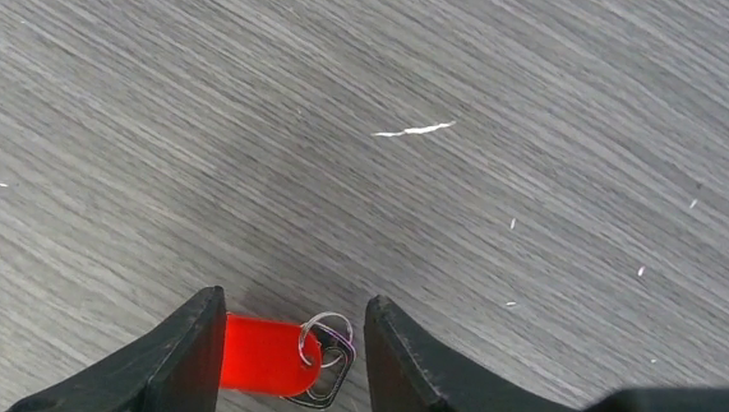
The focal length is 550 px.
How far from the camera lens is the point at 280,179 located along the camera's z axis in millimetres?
169

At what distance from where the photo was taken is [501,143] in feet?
0.59

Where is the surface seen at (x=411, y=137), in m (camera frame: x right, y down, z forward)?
(0.014, -0.021, 0.176)

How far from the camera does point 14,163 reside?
159 mm

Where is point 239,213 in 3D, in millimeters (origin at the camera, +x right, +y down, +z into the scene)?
(-38, 2, 166)

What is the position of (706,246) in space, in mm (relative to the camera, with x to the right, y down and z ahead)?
(107, 13, 185)

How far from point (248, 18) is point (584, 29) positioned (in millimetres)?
106

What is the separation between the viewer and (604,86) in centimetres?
18.6

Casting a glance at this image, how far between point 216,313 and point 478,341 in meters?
0.09

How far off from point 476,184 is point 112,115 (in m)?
0.11

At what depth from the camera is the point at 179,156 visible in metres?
0.17

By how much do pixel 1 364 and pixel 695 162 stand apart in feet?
0.74

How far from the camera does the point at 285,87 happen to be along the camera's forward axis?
6.77 inches

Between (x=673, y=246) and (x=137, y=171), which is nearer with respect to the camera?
(x=137, y=171)

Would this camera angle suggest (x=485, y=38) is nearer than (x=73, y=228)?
No

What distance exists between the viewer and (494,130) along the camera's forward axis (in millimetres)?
180

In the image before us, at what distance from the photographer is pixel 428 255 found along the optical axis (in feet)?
0.57

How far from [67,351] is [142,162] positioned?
2.43 inches

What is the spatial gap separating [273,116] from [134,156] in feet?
0.15

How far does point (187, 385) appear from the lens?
0.09 meters
